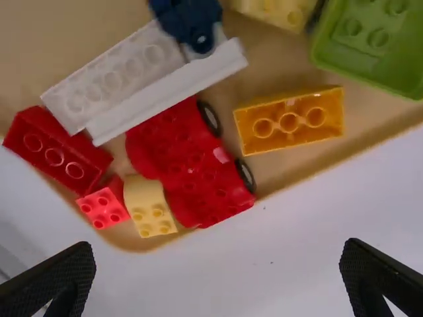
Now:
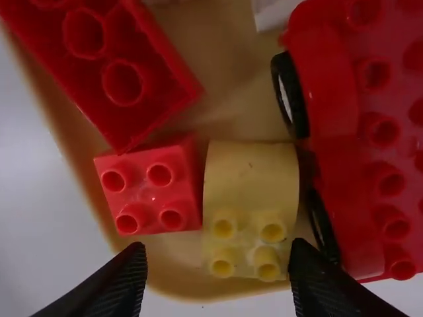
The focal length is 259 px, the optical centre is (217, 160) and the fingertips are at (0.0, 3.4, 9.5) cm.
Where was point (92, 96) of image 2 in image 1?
[64, 177]
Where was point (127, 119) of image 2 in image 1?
[81, 182]
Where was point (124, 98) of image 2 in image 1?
[77, 176]
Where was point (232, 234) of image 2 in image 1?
[142, 218]
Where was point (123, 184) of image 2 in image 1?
[90, 208]
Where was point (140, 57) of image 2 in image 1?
[78, 159]
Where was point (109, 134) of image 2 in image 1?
[76, 190]
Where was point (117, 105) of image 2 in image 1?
[76, 179]
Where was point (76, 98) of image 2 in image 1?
[59, 180]
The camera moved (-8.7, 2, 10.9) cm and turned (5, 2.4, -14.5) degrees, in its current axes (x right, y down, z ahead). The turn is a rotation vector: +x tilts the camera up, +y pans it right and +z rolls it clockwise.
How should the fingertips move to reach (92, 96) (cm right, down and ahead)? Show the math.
Match in image 1: (64, 177)
Lens distortion: small
With the camera's turn undone = (64, 177) rotated by (-5, -2.4, 14.5) degrees = (46, 159)
Parallax in y = 159 - 96 = 63 px
Pixels from centre = 159 - 160 = -1 px
Depth = (focal length · move down - pixels from centre · move ahead) / parallax = (259 · 2 - (-1) · 10.9) / 63 = (518 - (-10.9)) / 63 = 528.9 / 63 = 8.4 cm
Right of the camera = (x - centre x) · depth / focal length = (92 - 217) · 8.4 / 259 = -4.1 cm
Down from the camera = (y - centre y) · depth / focal length = (96 - 160) · 8.4 / 259 = -2.1 cm
Offset = (right, down, depth) - fingertips = (-4.1, -2.1, 8.4) - (0.0, 3.4, 9.5) = (-4.1, -5.5, -1.1) cm
Between the fingers? no
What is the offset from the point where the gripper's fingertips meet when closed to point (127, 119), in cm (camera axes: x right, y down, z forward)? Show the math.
Match in image 1: (81, 182)
Lens distortion: small
With the camera's turn undone = (81, 182) rotated by (-5, -2.4, 14.5) degrees = (62, 168)
Parallax in x = 62 - 127 = -65 px
Pixels from centre = 62 - 217 = -155 px
Depth = (focal length · move right - pixels from centre · move ahead) / parallax = (259 · (-8.7) - (-155) · 10.9) / (-65) = (-2253.3 - (-1689.5)) / (-65) = -563.8 / (-65) = 8.7 cm
Right of the camera = (x - centre x) · depth / focal length = (127 - 217) · 8.7 / 259 = -3.0 cm
Down from the camera = (y - centre y) · depth / focal length = (119 - 160) · 8.7 / 259 = -1.4 cm
Offset = (right, down, depth) - fingertips = (-3.0, -1.4, 8.7) - (0.0, 3.4, 9.5) = (-3.0, -4.8, -0.8) cm
Between the fingers? no
